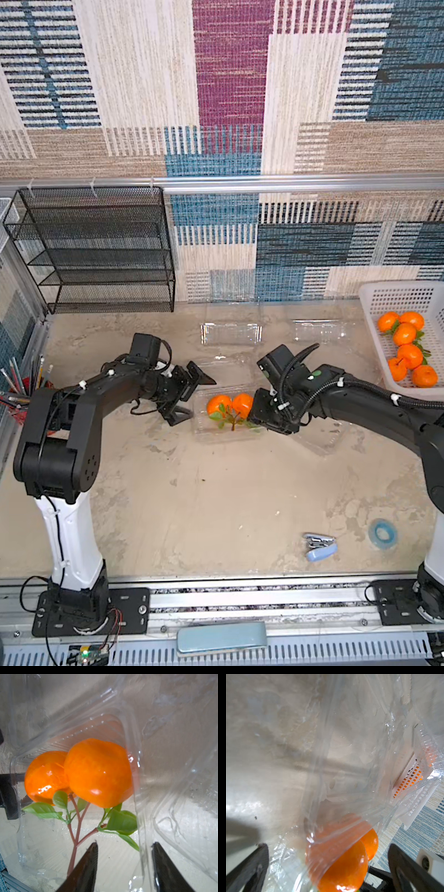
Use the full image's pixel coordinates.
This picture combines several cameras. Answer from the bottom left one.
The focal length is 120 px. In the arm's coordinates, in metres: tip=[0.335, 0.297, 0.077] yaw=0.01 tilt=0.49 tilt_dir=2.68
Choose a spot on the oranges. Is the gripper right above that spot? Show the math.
Oranges: at (96, 772)
Spot straight below the gripper: (148, 813)
Offset right in the picture ≈ -0.027 m
Offset up in the picture ≈ 0.056 m
Picture right, in the arm's axes = (cos(yaw), sin(yaw)) = (cos(0.01), sin(0.01)) = (1.000, 0.010)
Picture up, in the arm's axes = (-sin(yaw), cos(yaw)) = (-0.010, 1.000)
Move = offset right * picture right + offset up * picture up = -0.027 * (1.000, 0.010) + 0.056 * (-0.010, 1.000) = (-0.028, 0.056) m
Target = tip + move = (0.335, 0.297) + (-0.028, 0.056) = (0.307, 0.353) m
Distance to move = sqrt((-0.028)^2 + 0.056^2) = 0.063 m
Lined up (within 0.02 m)? 0.063 >= 0.02, so no
